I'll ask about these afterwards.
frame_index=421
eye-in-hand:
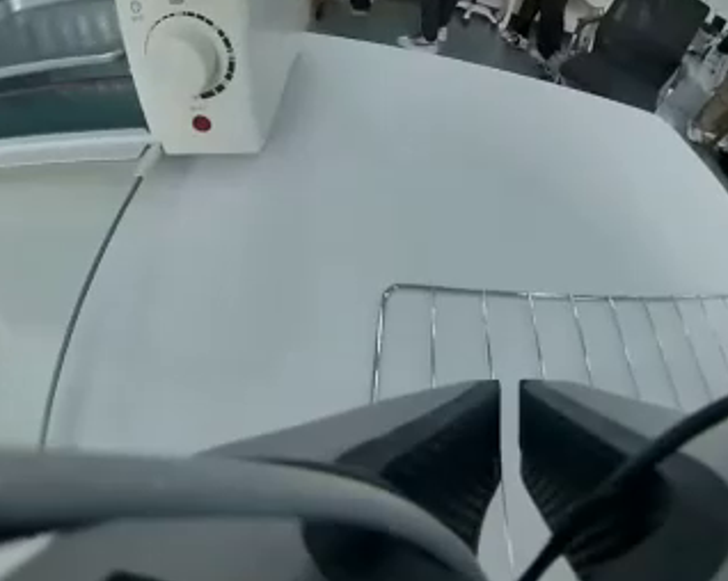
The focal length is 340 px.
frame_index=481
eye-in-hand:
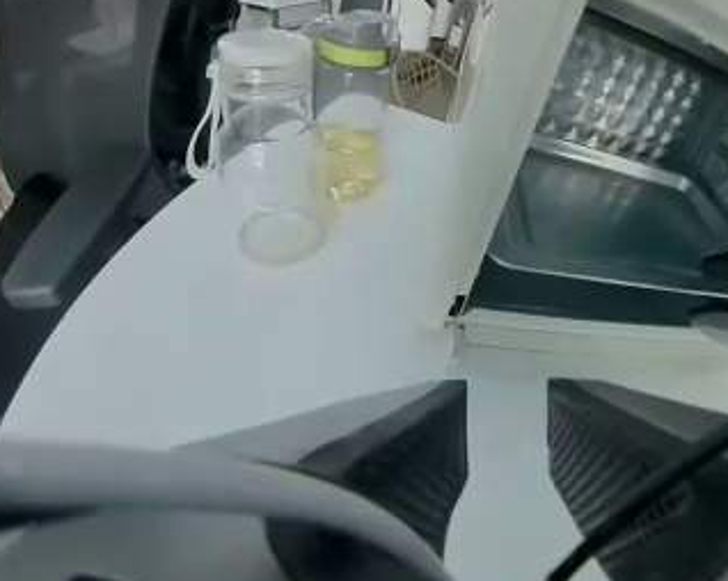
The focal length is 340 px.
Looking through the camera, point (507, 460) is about 19.7 centimetres away.
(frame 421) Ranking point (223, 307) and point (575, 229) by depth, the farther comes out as point (575, 229).
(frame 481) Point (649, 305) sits 23.3 centimetres from the camera.
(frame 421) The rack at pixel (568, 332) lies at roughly 19.6 centimetres from the camera.
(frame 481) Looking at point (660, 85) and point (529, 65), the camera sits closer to point (529, 65).
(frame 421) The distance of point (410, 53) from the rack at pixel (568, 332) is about 38.9 centimetres.
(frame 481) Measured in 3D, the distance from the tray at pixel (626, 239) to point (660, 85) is 21.5 centimetres.
